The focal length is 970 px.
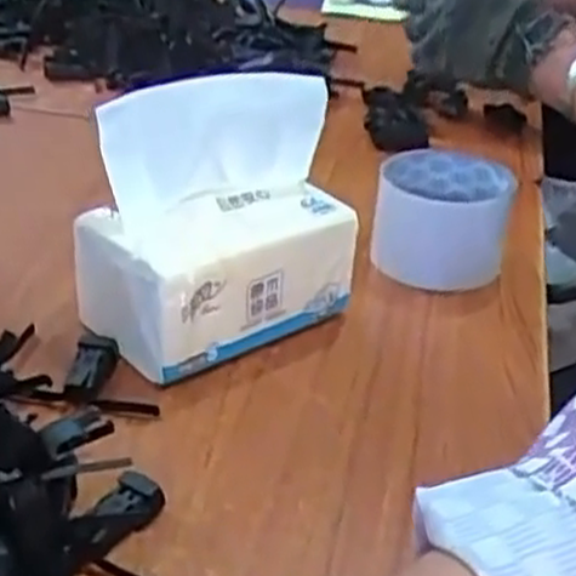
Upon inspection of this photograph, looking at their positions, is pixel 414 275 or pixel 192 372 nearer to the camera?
pixel 192 372

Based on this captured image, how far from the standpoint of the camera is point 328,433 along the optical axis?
1.579ft

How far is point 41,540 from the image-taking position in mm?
361

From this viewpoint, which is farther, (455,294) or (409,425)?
(455,294)

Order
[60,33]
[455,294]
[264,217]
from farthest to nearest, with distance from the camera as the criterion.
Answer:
[60,33]
[455,294]
[264,217]

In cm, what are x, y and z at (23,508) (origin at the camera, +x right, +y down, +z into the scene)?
(-10.0, 8.4, 35.9)

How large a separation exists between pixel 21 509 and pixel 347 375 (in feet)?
0.696

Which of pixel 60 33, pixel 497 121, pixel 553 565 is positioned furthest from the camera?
pixel 60 33

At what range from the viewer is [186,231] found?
487 millimetres

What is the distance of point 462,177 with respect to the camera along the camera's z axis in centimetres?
64.4

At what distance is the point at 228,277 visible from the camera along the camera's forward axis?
49.2 centimetres

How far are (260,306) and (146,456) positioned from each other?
0.354 feet

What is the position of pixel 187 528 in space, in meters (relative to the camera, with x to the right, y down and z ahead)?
(-0.044, 0.105, 0.417)

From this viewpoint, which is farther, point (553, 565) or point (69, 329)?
point (69, 329)

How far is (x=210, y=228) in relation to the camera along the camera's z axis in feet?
1.622

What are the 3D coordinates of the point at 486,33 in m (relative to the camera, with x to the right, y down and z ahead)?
(0.156, -0.199, 0.782)

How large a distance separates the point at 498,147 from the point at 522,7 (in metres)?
0.110

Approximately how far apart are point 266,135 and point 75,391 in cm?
17.0

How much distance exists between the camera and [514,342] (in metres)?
0.553

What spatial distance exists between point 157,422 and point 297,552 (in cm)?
10.6

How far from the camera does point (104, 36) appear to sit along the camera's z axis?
2.975ft

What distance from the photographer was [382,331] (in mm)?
562

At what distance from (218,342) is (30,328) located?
0.353ft
